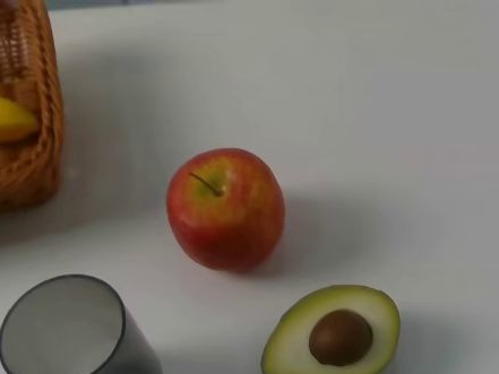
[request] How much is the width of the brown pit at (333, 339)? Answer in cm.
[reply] 3.9 cm
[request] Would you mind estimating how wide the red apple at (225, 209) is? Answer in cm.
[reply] 7.8 cm
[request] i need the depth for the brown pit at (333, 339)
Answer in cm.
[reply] 42.0 cm
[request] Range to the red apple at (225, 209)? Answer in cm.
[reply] 44.6 cm
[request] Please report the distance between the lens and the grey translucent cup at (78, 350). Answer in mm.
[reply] 441 mm
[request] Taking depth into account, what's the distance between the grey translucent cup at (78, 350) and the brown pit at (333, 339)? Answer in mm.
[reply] 163 mm
